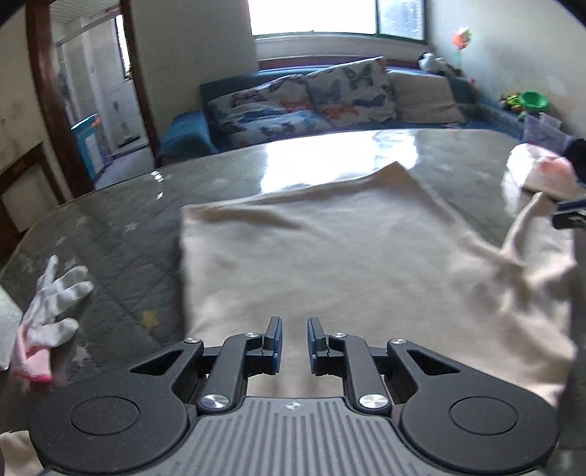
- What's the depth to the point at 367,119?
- The camera is 1.58 m from the point at 367,119.
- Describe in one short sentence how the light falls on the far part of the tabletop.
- Bright light from the window reflects off the far part of the tabletop as a pale glare.
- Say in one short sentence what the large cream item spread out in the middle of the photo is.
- It is a piece of cream fabric that looks like a garment.
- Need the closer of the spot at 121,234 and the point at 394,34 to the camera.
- The closer one is the spot at 121,234.
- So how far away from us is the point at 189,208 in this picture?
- Depth: 0.31 m.
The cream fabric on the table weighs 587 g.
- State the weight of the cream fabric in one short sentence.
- The cream fabric weighs 587 g.
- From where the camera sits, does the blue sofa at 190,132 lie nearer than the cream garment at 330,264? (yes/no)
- no
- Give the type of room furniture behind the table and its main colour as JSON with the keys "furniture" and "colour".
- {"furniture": "sofa", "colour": "blue"}
